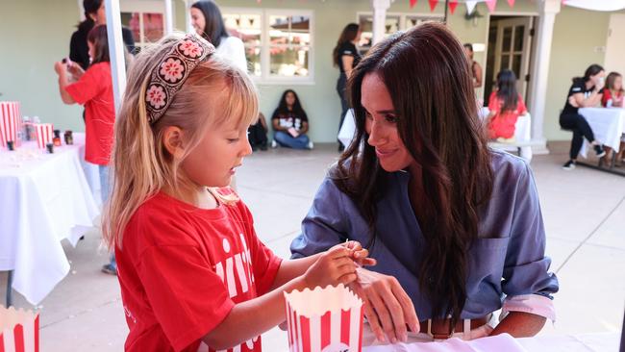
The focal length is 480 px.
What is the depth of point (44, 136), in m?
3.39
